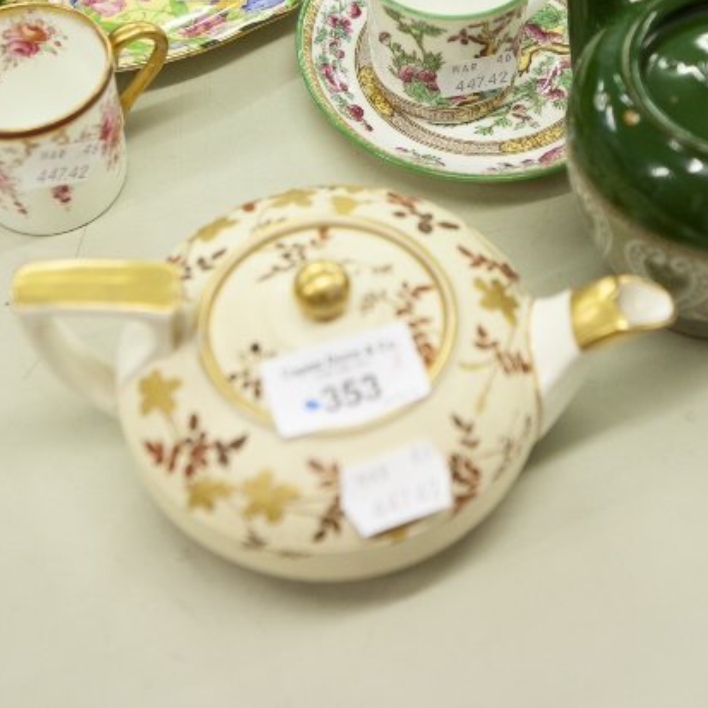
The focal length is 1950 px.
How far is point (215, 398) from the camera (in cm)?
53.9
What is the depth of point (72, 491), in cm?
59.8
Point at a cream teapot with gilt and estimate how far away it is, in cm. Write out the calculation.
Position in the image: (326, 372)
Opposite edges: (48, 362), (671, 321)
Span in the image = sqrt((671 - 48)^2 + (362 - 321)^2) = 624 px
Actual span ≈ 17.4 cm
Depth = focal length * actual span / span in the image = 1950 * 17.4 / 624 = 54.4 cm
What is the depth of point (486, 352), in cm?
55.1
